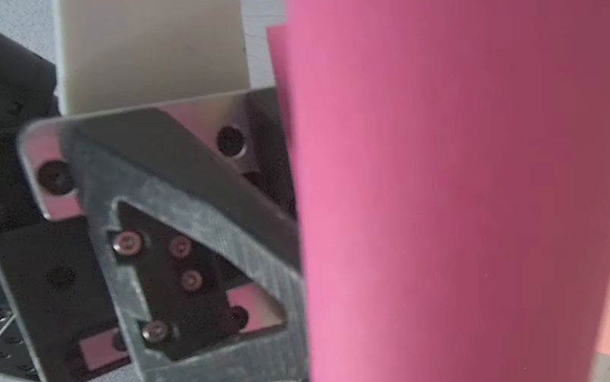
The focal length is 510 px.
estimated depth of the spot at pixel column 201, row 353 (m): 0.11
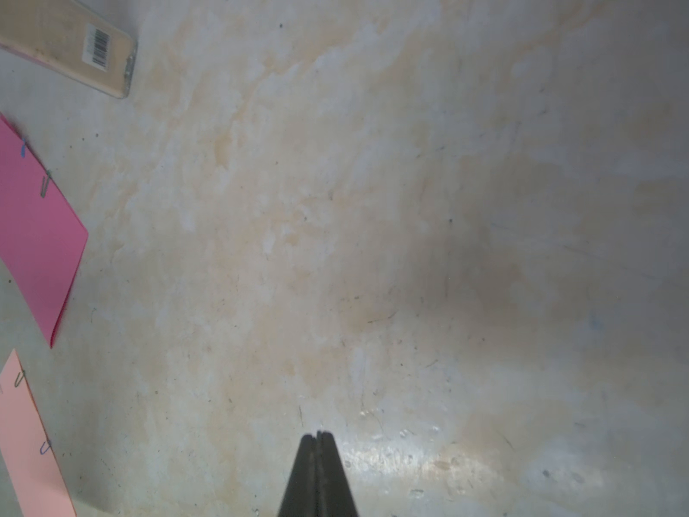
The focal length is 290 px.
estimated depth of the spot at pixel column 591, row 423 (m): 0.11
